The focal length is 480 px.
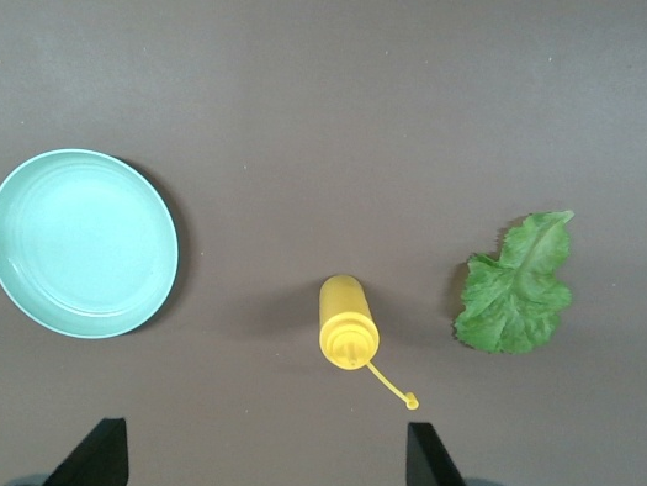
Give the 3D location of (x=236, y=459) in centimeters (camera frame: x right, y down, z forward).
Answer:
(-10.4, 25.8, 55.3)

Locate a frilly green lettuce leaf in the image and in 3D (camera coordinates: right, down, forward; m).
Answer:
(516,289), at (0.203, 0.049, 0.507)

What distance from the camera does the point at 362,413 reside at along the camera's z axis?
54.5cm

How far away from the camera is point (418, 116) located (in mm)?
483

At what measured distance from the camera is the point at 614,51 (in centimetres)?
47.4

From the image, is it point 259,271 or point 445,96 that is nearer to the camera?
point 445,96

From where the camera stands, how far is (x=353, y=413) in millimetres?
544

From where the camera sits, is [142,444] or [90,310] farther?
[142,444]

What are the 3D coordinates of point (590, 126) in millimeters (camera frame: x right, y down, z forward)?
(266, -116, 487)

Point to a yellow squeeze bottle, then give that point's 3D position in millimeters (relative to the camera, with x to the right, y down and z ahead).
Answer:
(346, 321), at (18, 62, 378)

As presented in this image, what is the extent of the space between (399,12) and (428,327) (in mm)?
321

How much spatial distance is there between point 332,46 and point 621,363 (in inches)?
18.25

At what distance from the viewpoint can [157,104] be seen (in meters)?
0.476

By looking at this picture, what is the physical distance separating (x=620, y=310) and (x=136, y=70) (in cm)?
56.7

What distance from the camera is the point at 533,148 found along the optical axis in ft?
1.610

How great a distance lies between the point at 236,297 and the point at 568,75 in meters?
0.404

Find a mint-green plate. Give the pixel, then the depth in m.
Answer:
[81,242], 0.496 m

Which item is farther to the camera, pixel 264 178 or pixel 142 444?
pixel 142 444

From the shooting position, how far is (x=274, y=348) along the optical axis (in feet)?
1.731

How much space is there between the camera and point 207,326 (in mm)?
522
